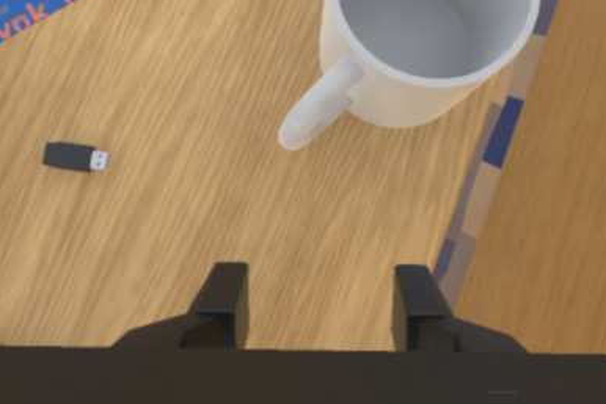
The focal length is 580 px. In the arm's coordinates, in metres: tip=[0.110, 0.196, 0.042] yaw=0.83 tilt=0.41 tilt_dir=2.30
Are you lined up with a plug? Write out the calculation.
Plug: pixel (74, 156)
Spot straight below the gripper: (311, 271)
Offset right in the image ≈ -0.105 m
Offset up in the image ≈ 0.049 m
Image right, in the arm's axes = (cos(yaw), sin(yaw)) = (cos(0.83), sin(0.83)) = (0.675, 0.738)
Image up, in the arm's axes = (-sin(yaw), cos(yaw)) = (-0.738, 0.675)
Move = offset right × image right + offset up × image up = -0.105 × (0.675, 0.738) + 0.049 × (-0.738, 0.675) = (-0.107, -0.044) m
Target = tip + move = (0.110, 0.196) + (-0.107, -0.044) = (0.003, 0.152) m
Distance to move = √((-0.107)² + (-0.044)²) = 0.116 m
Lined up (within 0.02 m)? 0.116 ≥ 0.02, so no
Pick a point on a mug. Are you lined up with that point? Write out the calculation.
Mug: pixel (416, 10)
Spot straight below the gripper: (311, 271)
Offset right in the image ≈ 0.048 m
Offset up in the image ≈ 0.121 m
Image right, in the arm's axes = (cos(yaw), sin(yaw)) = (cos(0.83), sin(0.83)) = (0.675, 0.738)
Image up, in the arm's axes = (-sin(yaw), cos(yaw)) = (-0.738, 0.675)
Move = offset right × image right + offset up × image up = 0.048 × (0.675, 0.738) + 0.121 × (-0.738, 0.675) = (-0.057, 0.117) m
Target = tip + move = (0.110, 0.196) + (-0.057, 0.117) = (0.053, 0.313) m
Distance to move = √((-0.057)² + 0.117²) = 0.130 m
Lined up (within 0.02 m)? 0.130 ≥ 0.02, so no
